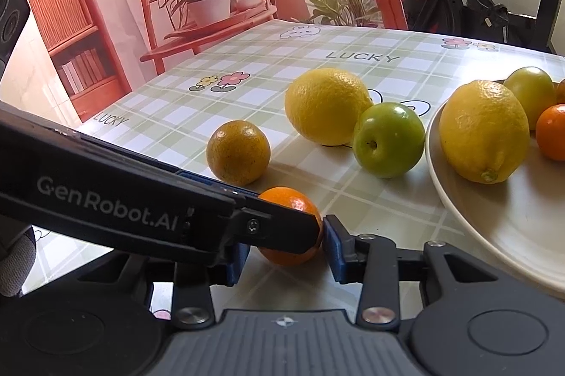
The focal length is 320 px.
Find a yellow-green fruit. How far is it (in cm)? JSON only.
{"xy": [238, 151], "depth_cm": 19.4}
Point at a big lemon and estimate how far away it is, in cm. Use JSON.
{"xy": [325, 101], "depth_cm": 19.7}
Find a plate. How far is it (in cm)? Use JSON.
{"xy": [549, 199], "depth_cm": 13.2}
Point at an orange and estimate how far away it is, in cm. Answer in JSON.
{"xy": [285, 195], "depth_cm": 15.2}
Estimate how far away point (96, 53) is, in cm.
76.5
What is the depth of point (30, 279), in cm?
17.3
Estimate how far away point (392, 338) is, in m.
0.048
